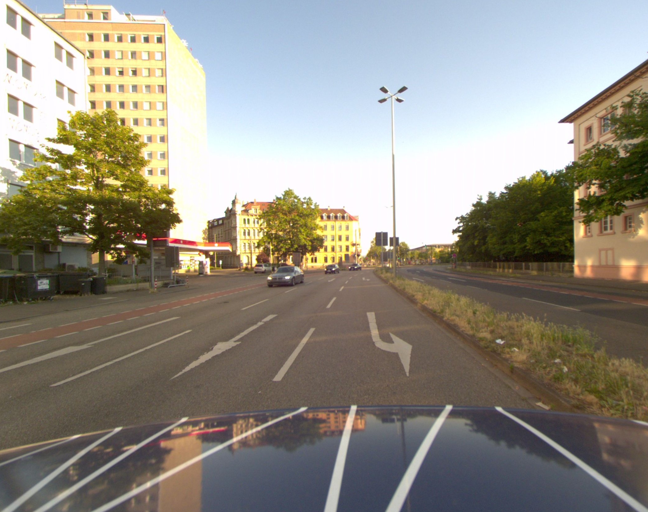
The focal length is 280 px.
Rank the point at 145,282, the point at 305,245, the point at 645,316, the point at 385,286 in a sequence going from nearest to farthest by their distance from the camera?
the point at 645,316 → the point at 385,286 → the point at 145,282 → the point at 305,245

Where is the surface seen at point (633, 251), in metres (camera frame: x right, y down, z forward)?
(19.34, -0.30, 15.46)

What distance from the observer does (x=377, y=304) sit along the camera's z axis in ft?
34.9

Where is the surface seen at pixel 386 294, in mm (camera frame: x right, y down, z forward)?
(3164, 1924, 13554)

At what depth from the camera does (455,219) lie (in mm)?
44716

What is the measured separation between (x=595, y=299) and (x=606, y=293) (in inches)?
141

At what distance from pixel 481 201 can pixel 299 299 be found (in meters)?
35.8

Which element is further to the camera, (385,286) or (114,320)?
(385,286)

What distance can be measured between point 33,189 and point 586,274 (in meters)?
35.7

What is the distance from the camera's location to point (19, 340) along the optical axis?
317 inches

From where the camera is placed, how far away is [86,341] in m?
7.42

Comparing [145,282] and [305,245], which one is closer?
[145,282]

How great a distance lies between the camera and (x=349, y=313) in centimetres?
911

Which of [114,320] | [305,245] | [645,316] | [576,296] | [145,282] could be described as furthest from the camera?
[305,245]

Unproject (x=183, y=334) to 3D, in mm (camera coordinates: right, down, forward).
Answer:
(-3407, 1965, 7347)

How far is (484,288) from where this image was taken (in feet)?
49.4

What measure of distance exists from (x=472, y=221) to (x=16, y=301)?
45.2 m

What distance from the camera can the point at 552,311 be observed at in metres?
8.18

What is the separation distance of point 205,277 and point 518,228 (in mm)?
36749

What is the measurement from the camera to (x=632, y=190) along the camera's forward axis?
524 inches

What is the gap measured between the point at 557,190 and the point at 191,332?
35.3m

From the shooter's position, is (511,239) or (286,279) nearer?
(286,279)

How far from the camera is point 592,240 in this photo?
61.1 feet
